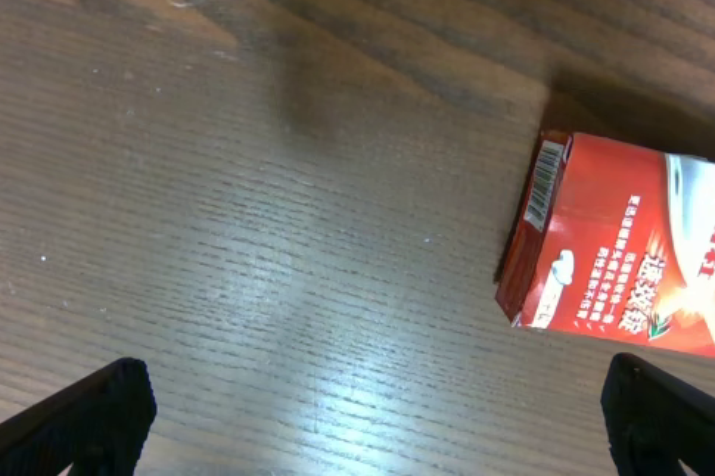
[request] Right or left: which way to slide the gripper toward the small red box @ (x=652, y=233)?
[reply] right
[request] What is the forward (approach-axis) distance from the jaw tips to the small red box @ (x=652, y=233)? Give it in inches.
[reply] ~2.8 inches
